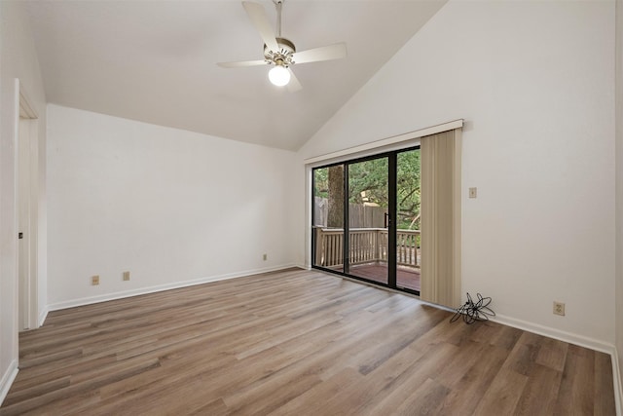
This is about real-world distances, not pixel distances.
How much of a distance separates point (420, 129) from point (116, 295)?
14.5ft

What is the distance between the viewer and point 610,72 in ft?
6.79

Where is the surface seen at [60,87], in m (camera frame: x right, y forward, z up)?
(-2.73, 2.75, 1.31)

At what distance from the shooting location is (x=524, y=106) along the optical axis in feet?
8.08

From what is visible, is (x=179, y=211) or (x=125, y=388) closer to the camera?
(x=125, y=388)

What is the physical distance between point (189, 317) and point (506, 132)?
3833mm

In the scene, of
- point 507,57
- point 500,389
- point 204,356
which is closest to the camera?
point 500,389

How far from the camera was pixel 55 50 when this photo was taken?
7.95 ft

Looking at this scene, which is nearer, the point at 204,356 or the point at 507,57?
the point at 204,356

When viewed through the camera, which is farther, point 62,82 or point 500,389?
point 62,82

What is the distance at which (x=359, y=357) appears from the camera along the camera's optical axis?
6.52 feet

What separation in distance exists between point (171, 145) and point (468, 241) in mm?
4123

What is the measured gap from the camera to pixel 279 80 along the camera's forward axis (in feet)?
6.91

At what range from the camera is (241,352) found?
206cm

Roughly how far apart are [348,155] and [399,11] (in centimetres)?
192

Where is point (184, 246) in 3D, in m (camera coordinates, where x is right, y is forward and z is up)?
(-1.93, 3.83, -0.59)

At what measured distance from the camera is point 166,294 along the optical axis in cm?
344

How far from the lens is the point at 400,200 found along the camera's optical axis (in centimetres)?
365

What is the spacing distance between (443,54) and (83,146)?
450 centimetres

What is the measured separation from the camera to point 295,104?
3912 mm

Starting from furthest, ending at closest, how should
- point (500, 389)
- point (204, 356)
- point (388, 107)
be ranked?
point (388, 107) > point (204, 356) > point (500, 389)

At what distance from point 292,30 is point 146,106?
208 centimetres

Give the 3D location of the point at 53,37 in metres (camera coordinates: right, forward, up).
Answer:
(-2.37, 2.31, 1.56)
